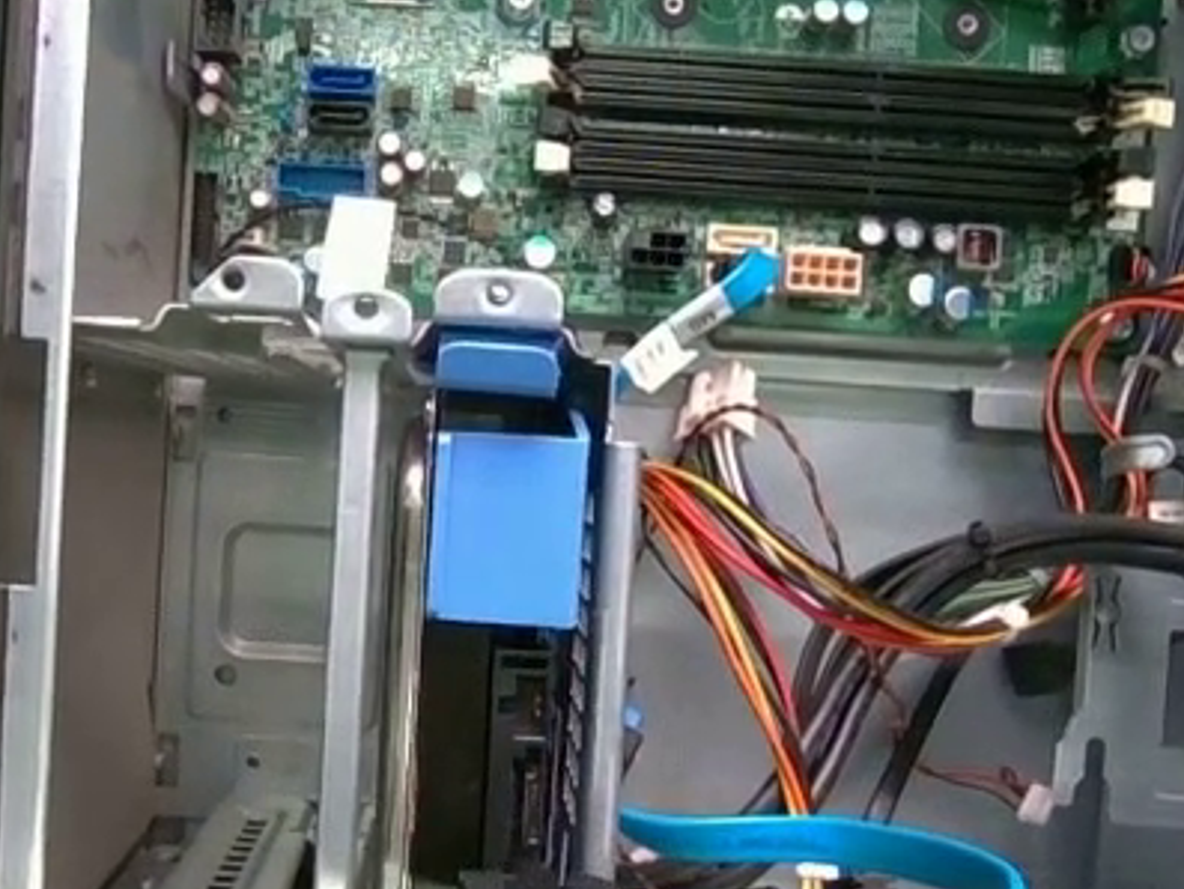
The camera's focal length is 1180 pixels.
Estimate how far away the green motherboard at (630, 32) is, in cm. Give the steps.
Actual size ~ 24.1 cm
Opposite edges: (199, 18), (1155, 51)
Size in pixels = sqrt((1155 - 199)**2 + (51 - 18)**2) = 957 px
Depth = focal length * actual size / size in pixels = 1180 * 24.1 / 957 = 29.7 cm
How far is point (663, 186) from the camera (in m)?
0.29
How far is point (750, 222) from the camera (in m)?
0.30
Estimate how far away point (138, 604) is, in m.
0.29
